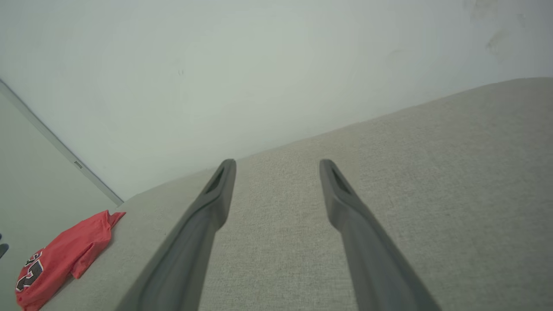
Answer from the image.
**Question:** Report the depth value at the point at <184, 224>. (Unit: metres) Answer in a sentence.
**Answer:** The range from the camera to the point at <184, 224> is 0.071 meters.

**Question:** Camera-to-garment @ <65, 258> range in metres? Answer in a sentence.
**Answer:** By my estimate, the garment @ <65, 258> is 0.415 meters from the camera.

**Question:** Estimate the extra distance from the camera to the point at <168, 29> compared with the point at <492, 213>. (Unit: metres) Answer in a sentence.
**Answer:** The depth gap between the point at <492, 213> and the farther point at <168, 29> is 0.359 meters.

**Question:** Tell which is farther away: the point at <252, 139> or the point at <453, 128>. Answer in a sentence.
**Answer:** In terms of distance to the camera, between the point at <252, 139> and the point at <453, 128> the larger belongs to the point at <252, 139>.

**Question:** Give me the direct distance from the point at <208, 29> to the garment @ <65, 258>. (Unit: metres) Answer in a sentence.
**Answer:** Measured point to point, the point at <208, 29> and the garment @ <65, 258> are 0.611 meters apart.

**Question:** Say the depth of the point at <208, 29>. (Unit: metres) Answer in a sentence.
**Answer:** The point at <208, 29> appears at a camera distance of 0.529 meters.

